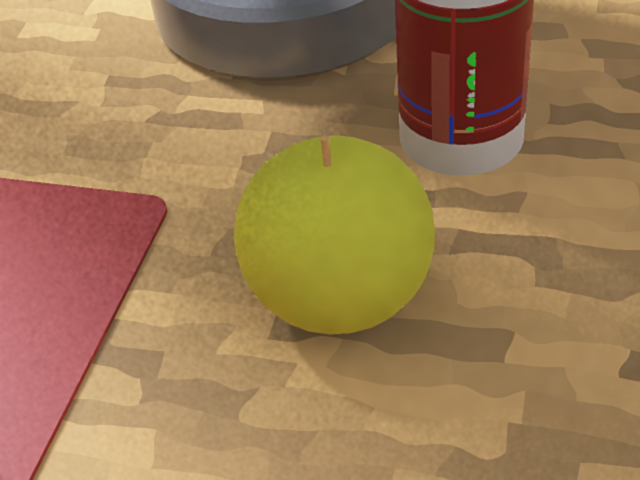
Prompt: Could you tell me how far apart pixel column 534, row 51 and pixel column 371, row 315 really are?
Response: about 18.2 cm

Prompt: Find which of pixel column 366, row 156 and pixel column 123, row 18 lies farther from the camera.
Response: pixel column 123, row 18

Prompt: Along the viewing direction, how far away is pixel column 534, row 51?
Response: about 44.4 cm

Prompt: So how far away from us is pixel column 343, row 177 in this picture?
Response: about 30.7 cm

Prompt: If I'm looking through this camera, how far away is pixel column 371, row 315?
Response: about 31.5 cm

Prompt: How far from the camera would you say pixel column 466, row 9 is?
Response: about 34.1 cm

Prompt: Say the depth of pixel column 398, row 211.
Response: about 30.8 cm

